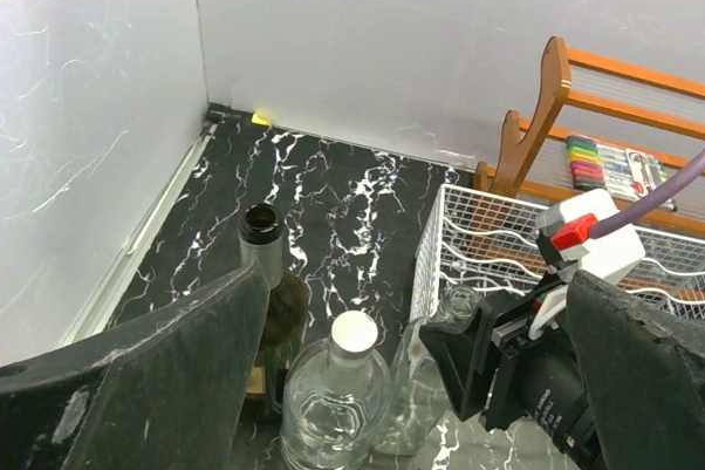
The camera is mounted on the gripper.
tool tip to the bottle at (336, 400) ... 11.3in
